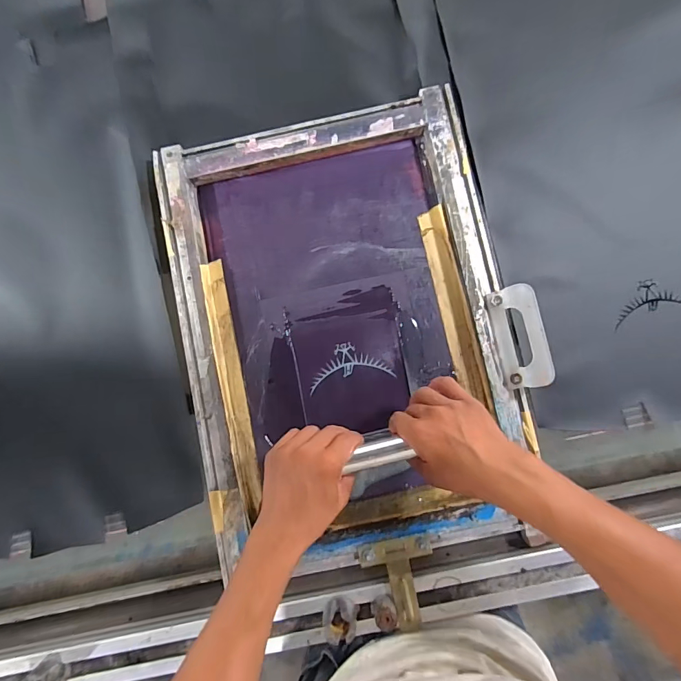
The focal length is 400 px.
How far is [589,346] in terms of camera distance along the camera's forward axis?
19.90 inches

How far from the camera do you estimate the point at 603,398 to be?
1.648 ft

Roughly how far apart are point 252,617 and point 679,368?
56.0 centimetres

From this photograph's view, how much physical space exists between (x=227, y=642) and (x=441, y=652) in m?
0.245

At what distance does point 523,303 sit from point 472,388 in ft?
0.403

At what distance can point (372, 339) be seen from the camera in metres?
0.518

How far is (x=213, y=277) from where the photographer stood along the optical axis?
0.529 m

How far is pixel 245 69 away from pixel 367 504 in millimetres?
605

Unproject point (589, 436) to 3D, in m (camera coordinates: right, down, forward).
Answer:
(0.311, 0.121, 0.500)

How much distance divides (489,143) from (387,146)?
0.134 meters

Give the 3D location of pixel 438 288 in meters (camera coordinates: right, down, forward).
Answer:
(0.127, -0.067, 0.517)

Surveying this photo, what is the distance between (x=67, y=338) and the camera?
0.526 m

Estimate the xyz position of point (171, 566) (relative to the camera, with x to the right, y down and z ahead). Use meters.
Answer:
(-0.217, 0.290, 0.513)

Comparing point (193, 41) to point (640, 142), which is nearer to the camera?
point (640, 142)

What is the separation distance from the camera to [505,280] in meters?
0.520

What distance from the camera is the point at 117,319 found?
529mm

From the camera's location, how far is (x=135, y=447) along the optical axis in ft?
1.695

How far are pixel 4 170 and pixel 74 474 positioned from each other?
1.425 feet

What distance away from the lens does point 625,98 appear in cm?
50.5

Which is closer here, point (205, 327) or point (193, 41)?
point (205, 327)
